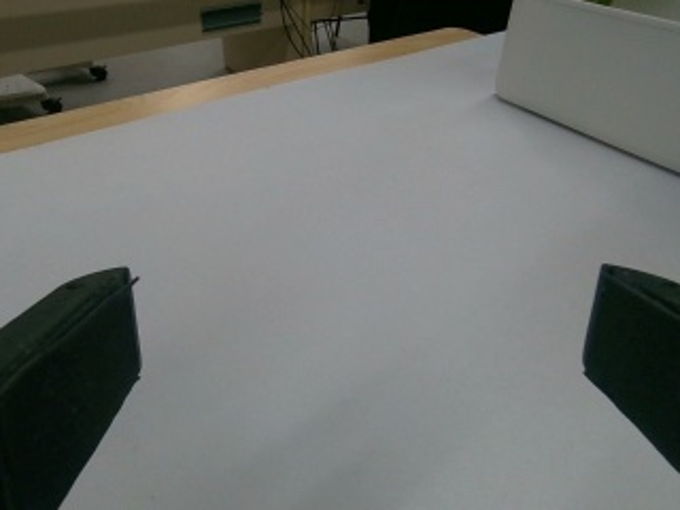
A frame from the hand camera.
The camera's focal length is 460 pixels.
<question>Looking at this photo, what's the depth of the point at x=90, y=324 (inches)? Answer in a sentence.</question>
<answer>The distance from the camera to the point at x=90, y=324 is 2.8 in.</answer>
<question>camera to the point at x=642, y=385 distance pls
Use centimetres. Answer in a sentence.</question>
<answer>In camera coordinates, the point at x=642, y=385 has a depth of 8.4 cm.</answer>
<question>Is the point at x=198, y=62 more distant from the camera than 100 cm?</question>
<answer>yes</answer>
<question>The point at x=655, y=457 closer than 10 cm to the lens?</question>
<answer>no</answer>
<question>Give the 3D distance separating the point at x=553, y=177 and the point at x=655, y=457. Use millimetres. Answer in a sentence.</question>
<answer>Between the point at x=553, y=177 and the point at x=655, y=457, the distance is 207 mm.</answer>
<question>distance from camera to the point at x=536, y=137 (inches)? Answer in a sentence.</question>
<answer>Along the camera's viewing axis, the point at x=536, y=137 is 15.3 in out.</answer>
